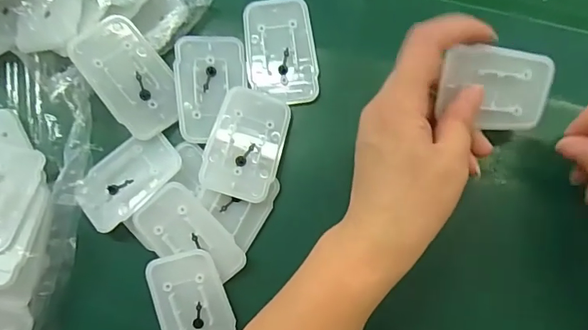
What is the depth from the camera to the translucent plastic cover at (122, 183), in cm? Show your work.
Opposite edges: (84, 213), (170, 143)
Physical size across the line of sight ≈ 7.1 cm
Size in the image = sqrt((170 - 84)^2 + (213 - 143)^2) = 111 px
Focal length ≈ 460 px
Distance from the camera = focal length * physical size / size in the image = 460 * 7.1 / 111 = 29.4 cm
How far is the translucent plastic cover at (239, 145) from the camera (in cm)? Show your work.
Opposite edges: (261, 92), (230, 196)
Physical size across the line of sight ≈ 6.9 cm
Size in the image = sqrt((261 - 230)^2 + (196 - 92)^2) = 109 px
Distance from the camera = focal length * physical size / size in the image = 460 * 6.9 / 109 = 29.1 cm
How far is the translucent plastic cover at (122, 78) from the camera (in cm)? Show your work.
Opposite edges: (92, 26), (167, 127)
Physical size across the line of sight ≈ 7.8 cm
Size in the image = sqrt((167 - 92)^2 + (127 - 26)^2) = 126 px
Distance from the camera = focal length * physical size / size in the image = 460 * 7.8 / 126 = 28.5 cm
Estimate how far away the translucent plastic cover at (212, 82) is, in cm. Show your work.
Opposite edges: (193, 36), (205, 143)
Physical size across the line of sight ≈ 6.9 cm
Size in the image = sqrt((205 - 193)^2 + (143 - 36)^2) = 108 px
Distance from the camera = focal length * physical size / size in the image = 460 * 6.9 / 108 = 29.4 cm
